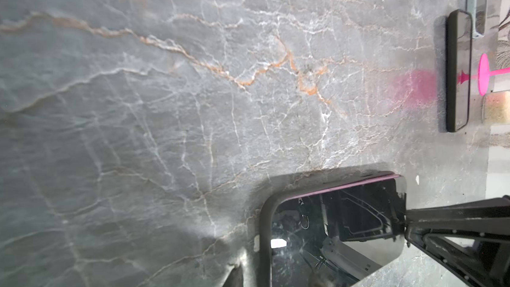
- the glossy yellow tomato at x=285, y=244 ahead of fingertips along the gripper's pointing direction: Not in the image
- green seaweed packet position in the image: Not found
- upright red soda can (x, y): Upright red soda can not visible
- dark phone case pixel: x=264, y=265
